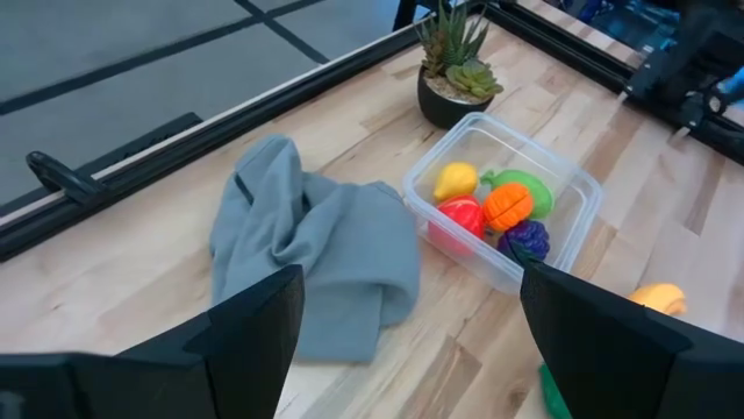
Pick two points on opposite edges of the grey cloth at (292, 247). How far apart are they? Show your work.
True size ≈ 19.5 cm
Endpoints: (219, 213), (413, 304)
Apparent size = sqrt((413 - 219)^2 + (304 - 213)^2) = 214 px
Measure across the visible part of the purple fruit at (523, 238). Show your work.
True size ≈ 4.7 cm
Endpoints: (499, 238), (548, 240)
Apparent size = sqrt((548 - 499)^2 + (240 - 238)^2) = 49 px
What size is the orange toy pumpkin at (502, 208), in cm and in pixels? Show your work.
True size ≈ 5.0 cm
Endpoints: (485, 217), (529, 195)
Apparent size = sqrt((529 - 485)^2 + (217 - 195)^2) = 49 px
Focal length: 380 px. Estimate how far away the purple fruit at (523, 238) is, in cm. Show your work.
Depth = focal length * true size / apparent size = 380 * 4.7 / 49 = 36.4 cm
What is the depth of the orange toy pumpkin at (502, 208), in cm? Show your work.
Depth = focal length * true size / apparent size = 380 * 5.0 / 49 = 38.8 cm
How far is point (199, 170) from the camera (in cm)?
40.3
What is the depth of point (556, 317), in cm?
8.7
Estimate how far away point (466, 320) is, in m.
0.361
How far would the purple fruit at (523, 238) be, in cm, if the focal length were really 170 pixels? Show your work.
Depth = focal length * true size / apparent size = 170 * 4.7 / 49 = 16.3 cm
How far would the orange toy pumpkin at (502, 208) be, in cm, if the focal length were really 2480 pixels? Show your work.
Depth = focal length * true size / apparent size = 2480 * 5.0 / 49 = 253.1 cm
